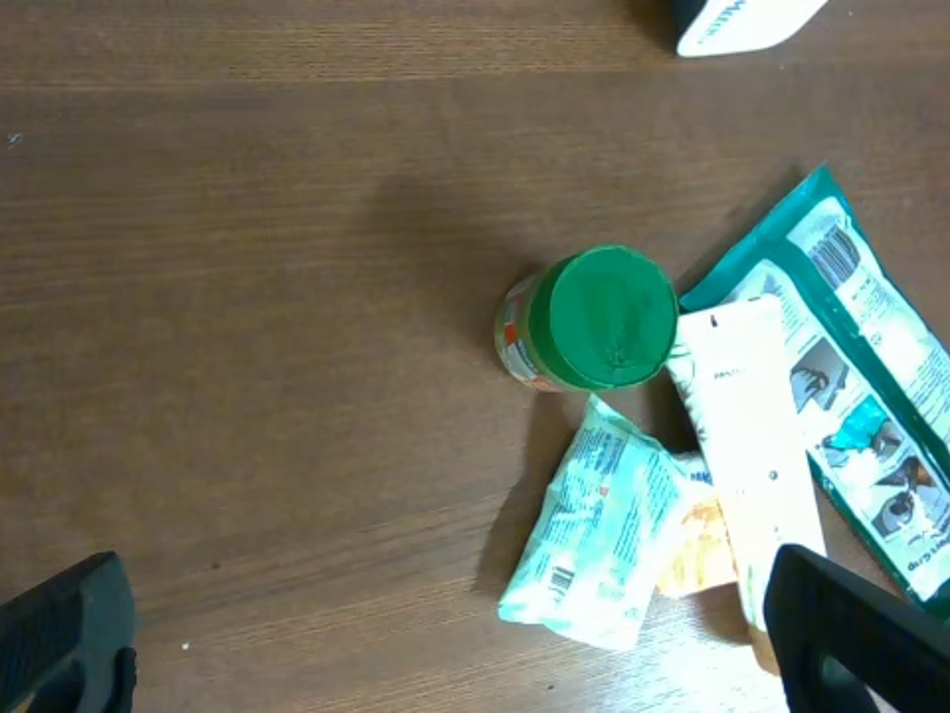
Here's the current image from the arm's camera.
> Please check if the pale green packet at (598, 547)'s width goes beyond 0.17 m. (yes/no)
no
> What's the physical length of the pale green packet at (598, 547)?
0.118 m
> The pale green packet at (598, 547) is how far from the camera?
0.341 m
